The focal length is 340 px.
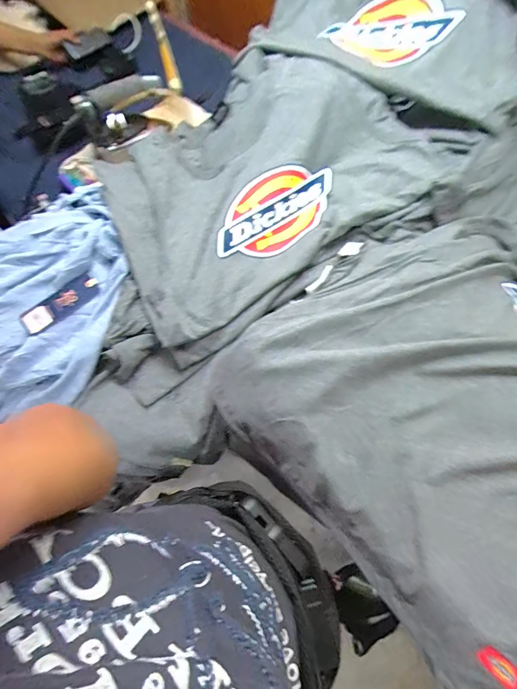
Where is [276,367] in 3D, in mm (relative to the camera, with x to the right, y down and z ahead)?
(24, 31, 455)

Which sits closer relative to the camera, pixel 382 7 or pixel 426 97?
pixel 426 97

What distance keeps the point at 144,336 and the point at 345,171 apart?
0.454 m

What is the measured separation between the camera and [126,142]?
98.0 cm

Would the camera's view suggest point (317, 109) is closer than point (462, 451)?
No

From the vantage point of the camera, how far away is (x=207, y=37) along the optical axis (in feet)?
4.601

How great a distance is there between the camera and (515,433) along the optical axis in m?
0.415

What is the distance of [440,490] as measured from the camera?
414mm

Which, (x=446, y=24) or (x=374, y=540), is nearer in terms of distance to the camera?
(x=374, y=540)

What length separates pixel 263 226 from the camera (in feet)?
1.954

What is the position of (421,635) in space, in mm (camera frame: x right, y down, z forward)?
(190, 339, 395)

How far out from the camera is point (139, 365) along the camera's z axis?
1.802 ft

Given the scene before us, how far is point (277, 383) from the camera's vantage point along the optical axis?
0.451 metres

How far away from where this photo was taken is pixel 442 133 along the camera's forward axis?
58.9 centimetres

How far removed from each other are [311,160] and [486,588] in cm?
65.6

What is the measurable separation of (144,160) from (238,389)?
1.626ft

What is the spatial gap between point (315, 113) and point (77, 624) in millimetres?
726

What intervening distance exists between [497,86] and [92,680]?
0.851m

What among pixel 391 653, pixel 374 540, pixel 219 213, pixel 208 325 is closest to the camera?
pixel 374 540

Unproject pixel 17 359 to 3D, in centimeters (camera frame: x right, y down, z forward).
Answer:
(-36.9, 2.3, 51.9)

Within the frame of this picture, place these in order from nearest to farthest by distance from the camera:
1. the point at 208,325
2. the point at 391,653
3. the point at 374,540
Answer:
the point at 374,540 < the point at 208,325 < the point at 391,653

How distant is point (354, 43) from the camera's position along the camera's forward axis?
654 mm

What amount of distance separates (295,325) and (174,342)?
0.622ft
